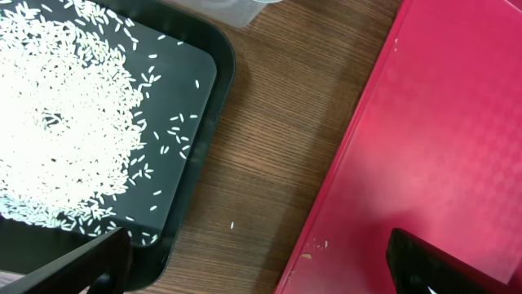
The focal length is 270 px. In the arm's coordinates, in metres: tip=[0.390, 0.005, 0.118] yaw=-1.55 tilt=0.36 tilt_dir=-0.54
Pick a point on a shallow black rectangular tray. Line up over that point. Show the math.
Shallow black rectangular tray: pixel (33, 245)
Where the gripper would land: (230, 165)
Error right in the picture: about -0.141 m
Error up in the picture: about -0.050 m
Picture right, in the arm's axes = (cos(yaw), sin(yaw)) = (cos(-1.55), sin(-1.55)) = (0.021, -1.000)
Picture up, in the arm's axes = (-sin(yaw), cos(yaw)) = (1.000, 0.021)
Move = error right * picture right + error up * picture up = -0.141 * (0.021, -1.000) + (-0.050) * (1.000, 0.021) = (-0.053, 0.140) m
New position = tip + move = (0.390, 0.005) + (-0.053, 0.140) = (0.337, 0.145) m
Length of the move = sqrt((-0.053)^2 + 0.140^2) = 0.150 m
Already lined up (within 0.02 m)? 0.150 >= 0.02, so no
